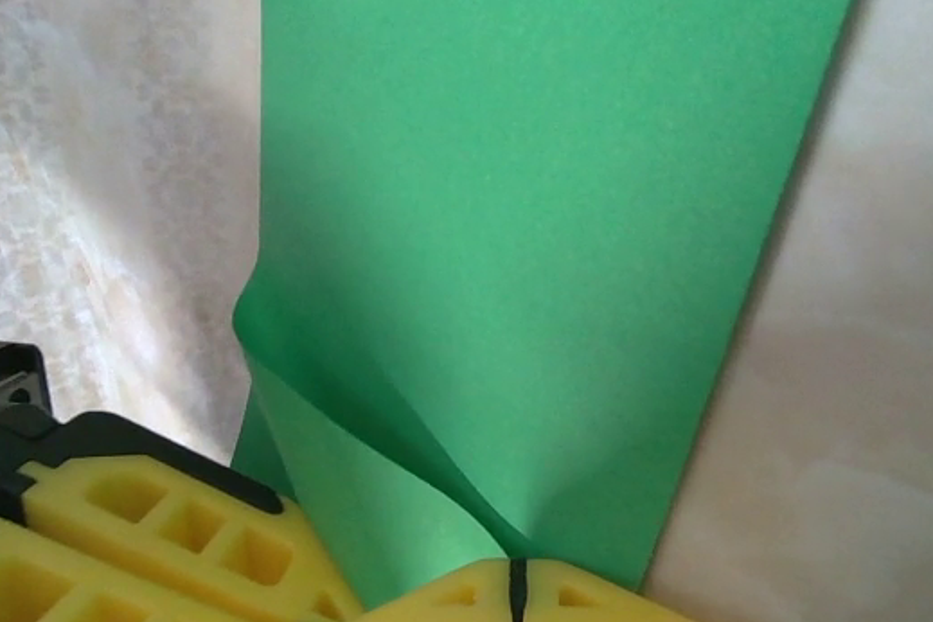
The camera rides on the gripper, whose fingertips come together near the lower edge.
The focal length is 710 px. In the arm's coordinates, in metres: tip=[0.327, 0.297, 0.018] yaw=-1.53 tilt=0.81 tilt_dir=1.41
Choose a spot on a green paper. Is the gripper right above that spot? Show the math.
Green paper: at (538, 99)
Where the gripper would land: (556, 575)
Offset right in the picture ≈ -0.002 m
Offset up in the picture ≈ 0.062 m
Picture right, in the arm's axes = (cos(yaw), sin(yaw)) = (cos(-1.53), sin(-1.53)) = (0.041, -0.999)
Picture up, in the arm's axes = (-sin(yaw), cos(yaw)) = (0.999, 0.041)
Move = offset right * picture right + offset up * picture up = -0.002 * (0.041, -0.999) + 0.062 * (0.999, 0.041) = (0.062, 0.005) m
New position = tip + move = (0.327, 0.297) + (0.062, 0.005) = (0.389, 0.302) m
Distance to move = sqrt(0.062^2 + 0.005^2) = 0.062 m
Lined up (within 0.02 m)? 0.062 >= 0.02, so no
